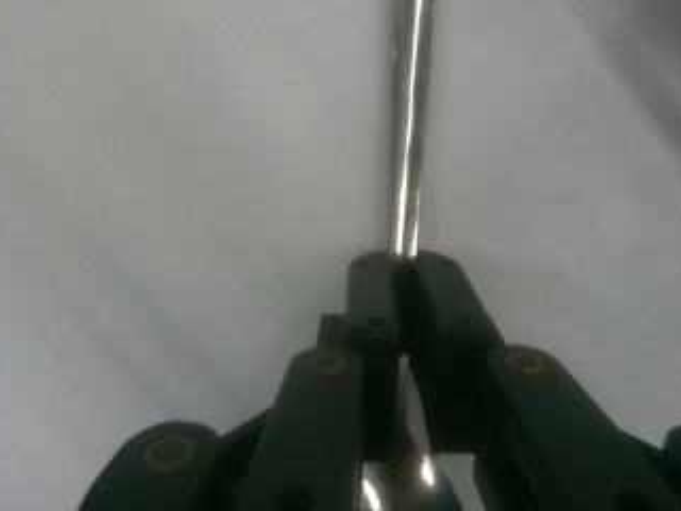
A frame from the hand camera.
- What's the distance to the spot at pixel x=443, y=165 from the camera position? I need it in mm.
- around 105mm
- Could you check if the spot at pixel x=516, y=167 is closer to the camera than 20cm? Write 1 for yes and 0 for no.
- 1
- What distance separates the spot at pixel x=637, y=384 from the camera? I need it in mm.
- around 108mm
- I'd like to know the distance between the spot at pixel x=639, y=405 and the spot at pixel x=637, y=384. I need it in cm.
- around 0.6cm
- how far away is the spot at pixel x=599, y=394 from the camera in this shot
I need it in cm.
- around 11.0cm
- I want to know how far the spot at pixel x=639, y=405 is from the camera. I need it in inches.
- around 4.3in
